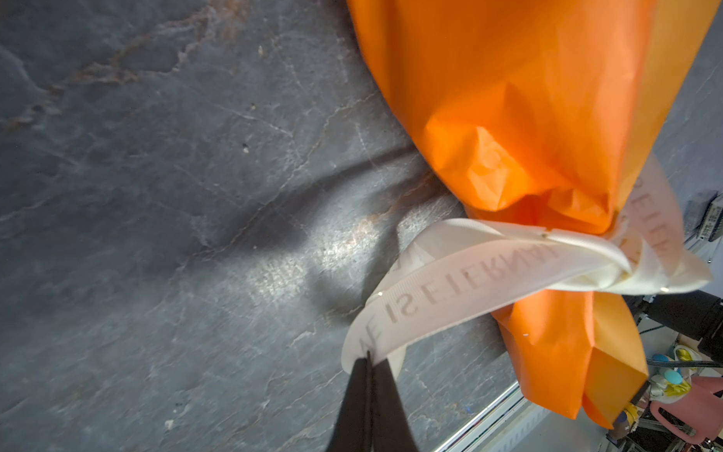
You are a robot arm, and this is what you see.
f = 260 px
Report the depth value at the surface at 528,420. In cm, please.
~35.0 cm

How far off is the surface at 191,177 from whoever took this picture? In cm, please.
~10.1 cm

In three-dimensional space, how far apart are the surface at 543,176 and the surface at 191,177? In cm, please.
~13.3 cm

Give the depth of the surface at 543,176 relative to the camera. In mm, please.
~98 mm

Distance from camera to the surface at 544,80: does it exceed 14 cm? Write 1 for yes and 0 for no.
0

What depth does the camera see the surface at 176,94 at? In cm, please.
~9.1 cm

